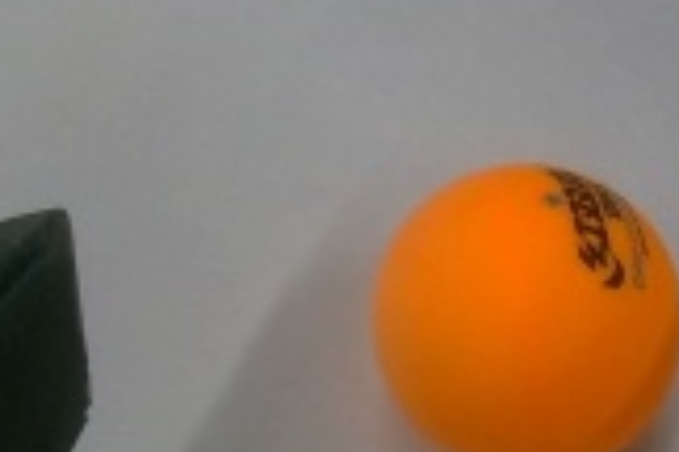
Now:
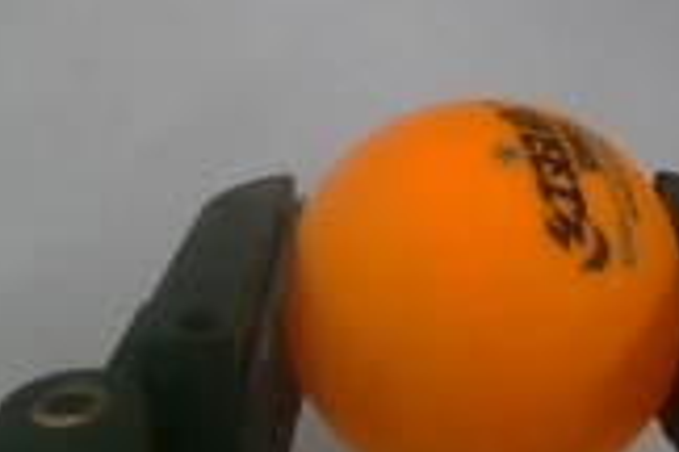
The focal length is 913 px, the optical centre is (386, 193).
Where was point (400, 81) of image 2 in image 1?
[355, 159]
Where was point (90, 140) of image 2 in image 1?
out of view
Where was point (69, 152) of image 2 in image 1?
out of view
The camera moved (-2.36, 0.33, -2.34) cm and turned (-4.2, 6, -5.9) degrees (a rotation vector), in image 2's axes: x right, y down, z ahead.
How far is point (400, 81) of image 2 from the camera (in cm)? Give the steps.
Match in image 1: (355, 159)
Lens distortion: small
Without the rotation = (355, 159) rotated by (4.2, -6, 5.9) degrees = (265, 83)
Parallax in x = 265 − 400 = -135 px
Pixels from centre = 265 − 386 = -121 px
Depth = (focal length × move right − pixels from centre × move ahead) ÷ parallax = (913 × (-2.36) − (-121) × (-2.34)) ÷ (-135) = (-2154.68 − 283.14) ÷ (-135) = -2437.82 ÷ (-135) = 18.1 cm
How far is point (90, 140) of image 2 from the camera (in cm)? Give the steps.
Match in image 1: out of view, so can't triangulate
Estimated depth ≈ 16.0 cm
